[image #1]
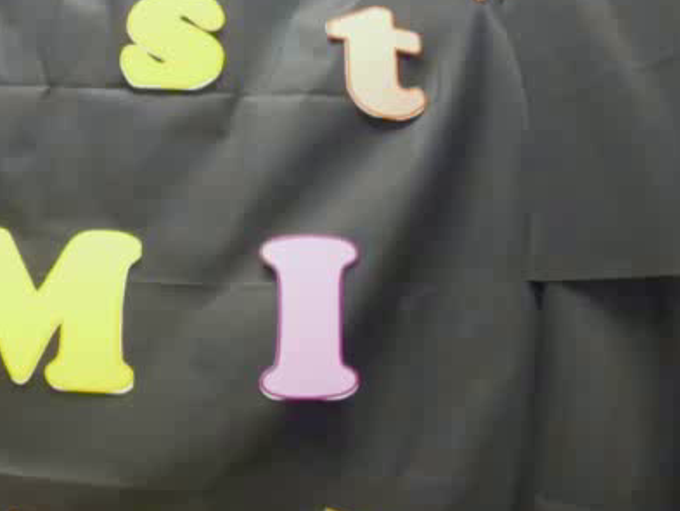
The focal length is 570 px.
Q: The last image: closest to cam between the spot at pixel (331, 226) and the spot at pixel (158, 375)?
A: spot at pixel (158, 375)
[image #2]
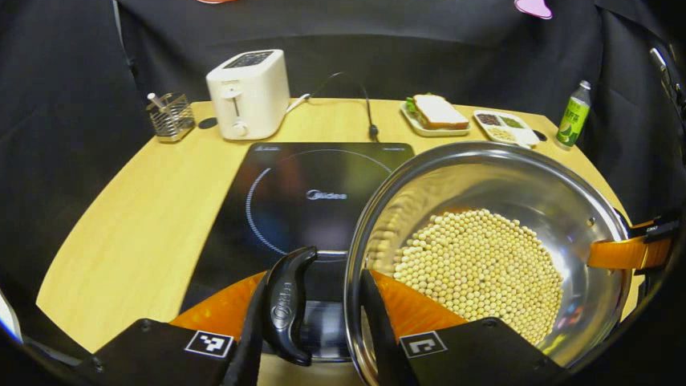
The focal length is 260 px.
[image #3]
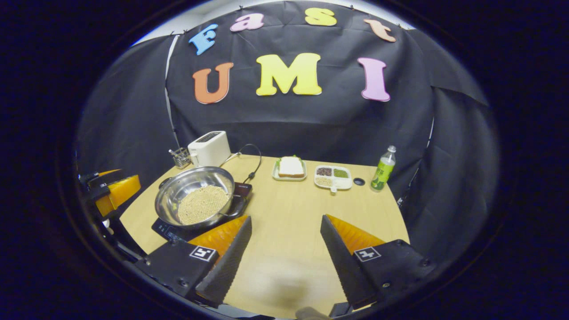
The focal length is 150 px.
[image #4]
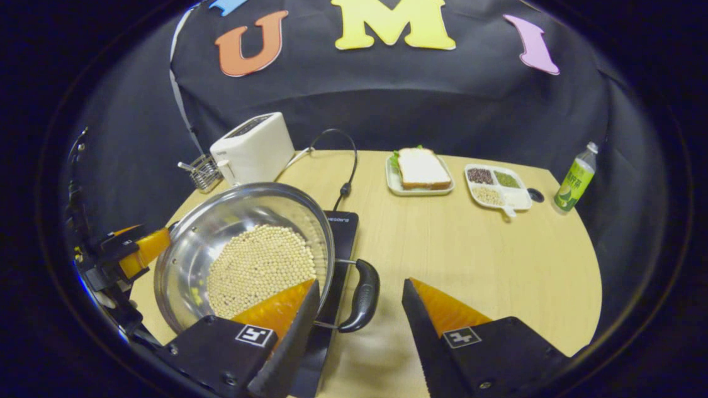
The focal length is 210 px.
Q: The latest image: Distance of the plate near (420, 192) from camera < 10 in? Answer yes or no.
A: no
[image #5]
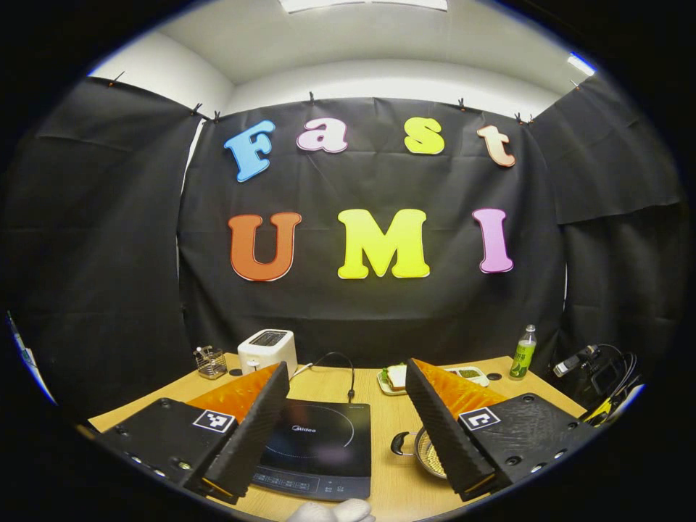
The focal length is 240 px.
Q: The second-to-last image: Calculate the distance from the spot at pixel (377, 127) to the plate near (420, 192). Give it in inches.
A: 13.3
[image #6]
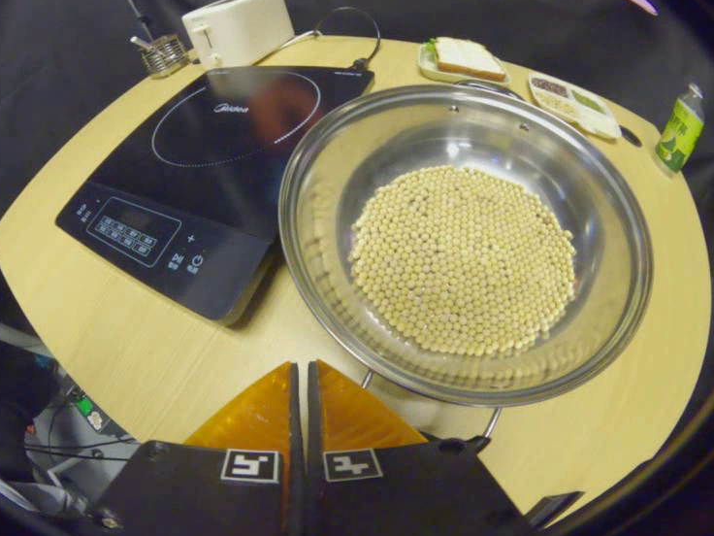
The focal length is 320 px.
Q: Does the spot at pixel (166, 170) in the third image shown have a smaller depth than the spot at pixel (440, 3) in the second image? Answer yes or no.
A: no
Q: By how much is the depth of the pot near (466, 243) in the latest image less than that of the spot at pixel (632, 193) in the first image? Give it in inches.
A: 25.1
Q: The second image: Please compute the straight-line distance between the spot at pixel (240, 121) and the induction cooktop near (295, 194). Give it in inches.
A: 9.6
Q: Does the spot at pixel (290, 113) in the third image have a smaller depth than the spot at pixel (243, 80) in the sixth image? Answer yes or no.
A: no
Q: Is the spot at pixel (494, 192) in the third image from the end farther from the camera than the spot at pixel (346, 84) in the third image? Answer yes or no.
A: no
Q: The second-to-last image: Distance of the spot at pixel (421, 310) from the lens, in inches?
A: 33.6
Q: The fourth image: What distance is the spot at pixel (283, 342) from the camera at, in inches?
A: 2.6
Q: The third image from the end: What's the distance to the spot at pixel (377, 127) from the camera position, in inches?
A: 24.5
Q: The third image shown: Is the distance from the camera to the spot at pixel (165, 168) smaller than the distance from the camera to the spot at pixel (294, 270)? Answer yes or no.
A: no
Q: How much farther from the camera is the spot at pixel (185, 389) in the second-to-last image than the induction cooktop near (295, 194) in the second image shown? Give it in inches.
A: 5.2
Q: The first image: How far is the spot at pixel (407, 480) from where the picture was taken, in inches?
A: 37.1
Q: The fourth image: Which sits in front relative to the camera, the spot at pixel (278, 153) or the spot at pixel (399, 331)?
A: spot at pixel (399, 331)
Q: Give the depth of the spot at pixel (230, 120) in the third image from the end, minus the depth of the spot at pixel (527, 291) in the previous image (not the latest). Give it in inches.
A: -5.3
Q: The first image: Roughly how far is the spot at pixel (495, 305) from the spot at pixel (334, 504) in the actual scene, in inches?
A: 20.1
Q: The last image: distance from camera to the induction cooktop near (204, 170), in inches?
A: 9.1
